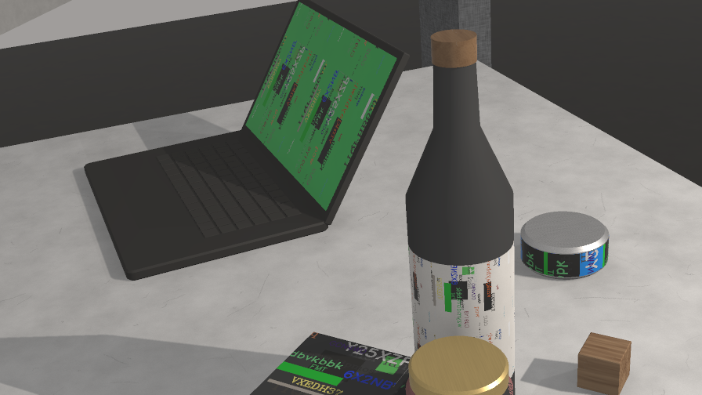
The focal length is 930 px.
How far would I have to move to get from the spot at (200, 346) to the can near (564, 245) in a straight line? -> ~13.9 inches
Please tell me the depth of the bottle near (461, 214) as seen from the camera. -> The bottle near (461, 214) sits about 24.6 inches away.
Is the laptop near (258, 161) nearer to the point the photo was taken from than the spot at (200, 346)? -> No.
